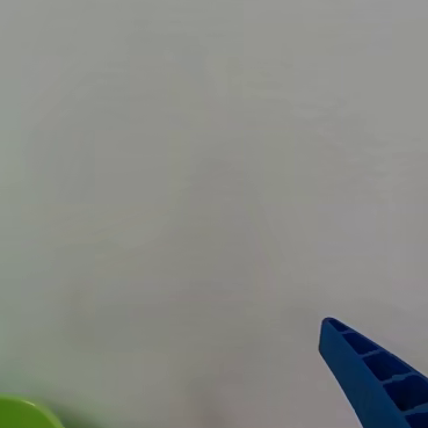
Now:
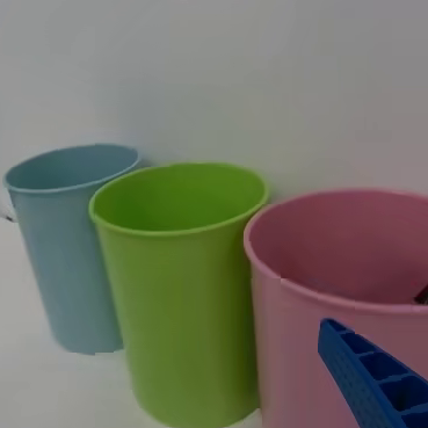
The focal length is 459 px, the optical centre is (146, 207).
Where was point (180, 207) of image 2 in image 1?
out of view
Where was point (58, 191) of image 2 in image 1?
out of view
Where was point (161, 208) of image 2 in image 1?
out of view
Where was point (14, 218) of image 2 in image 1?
out of view
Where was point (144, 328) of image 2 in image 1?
out of view
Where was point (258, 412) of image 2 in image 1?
out of view
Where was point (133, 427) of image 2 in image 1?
out of view
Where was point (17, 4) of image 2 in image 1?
out of view
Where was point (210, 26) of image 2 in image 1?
out of view
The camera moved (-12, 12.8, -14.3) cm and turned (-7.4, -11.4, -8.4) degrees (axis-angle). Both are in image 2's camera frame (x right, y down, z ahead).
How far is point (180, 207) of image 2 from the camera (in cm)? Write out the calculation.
Same point in image 1: out of view, so can't triangulate
Depth ≈ 49.4 cm
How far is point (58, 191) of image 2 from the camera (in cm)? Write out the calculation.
Same point in image 1: out of view, so can't triangulate
Depth ≈ 46.3 cm
